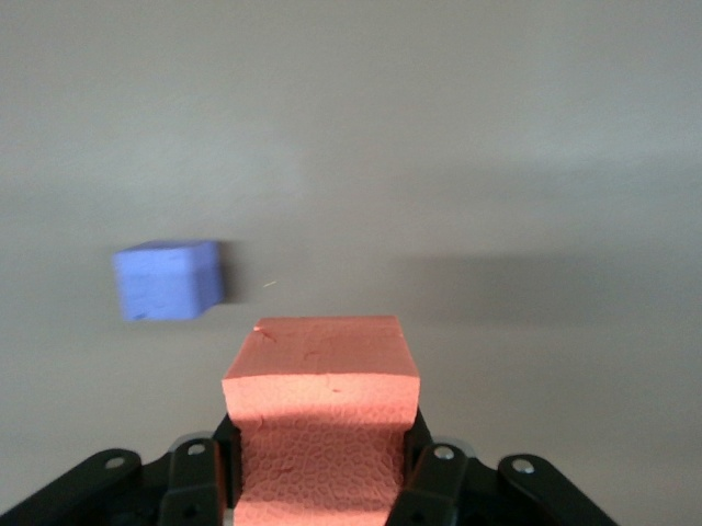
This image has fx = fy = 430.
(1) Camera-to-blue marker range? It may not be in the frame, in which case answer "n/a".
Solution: n/a
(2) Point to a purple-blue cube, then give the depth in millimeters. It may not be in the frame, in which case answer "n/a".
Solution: (168, 281), 342 mm
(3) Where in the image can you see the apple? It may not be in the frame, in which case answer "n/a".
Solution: n/a
